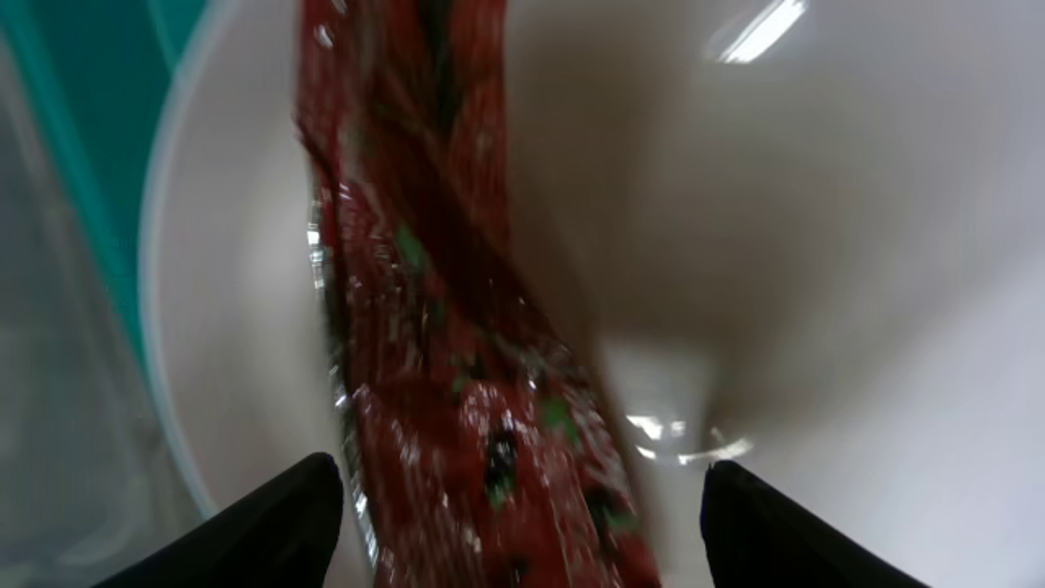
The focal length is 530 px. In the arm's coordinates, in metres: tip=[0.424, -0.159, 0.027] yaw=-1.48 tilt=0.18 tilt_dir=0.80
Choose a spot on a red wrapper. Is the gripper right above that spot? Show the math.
Red wrapper: at (474, 409)
Where the gripper would land: (524, 453)
Gap right in the picture: about -0.010 m
Gap up in the picture: about 0.009 m
Picture right, in the arm's axes = (cos(yaw), sin(yaw)) = (cos(-1.48), sin(-1.48)) = (0.091, -0.996)
Picture up, in the arm's axes = (-sin(yaw), cos(yaw)) = (0.996, 0.091)
Move = gap right * picture right + gap up * picture up = -0.010 * (0.091, -0.996) + 0.009 * (0.996, 0.091) = (0.008, 0.011) m
Goal = tip + move = (0.424, -0.159) + (0.008, 0.011) = (0.432, -0.148) m
Length of the move = sqrt(0.008^2 + 0.011^2) = 0.014 m
Lined up (within 0.02 m)? 0.014 < 0.02, so yes
